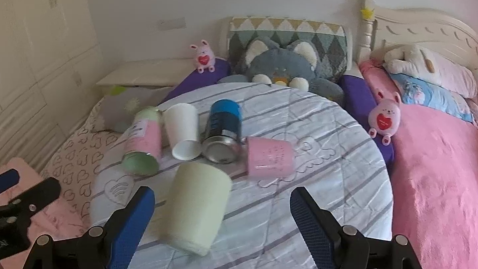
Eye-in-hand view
Q1. Compared to 1 inch, is the blue can wider?
A1. yes

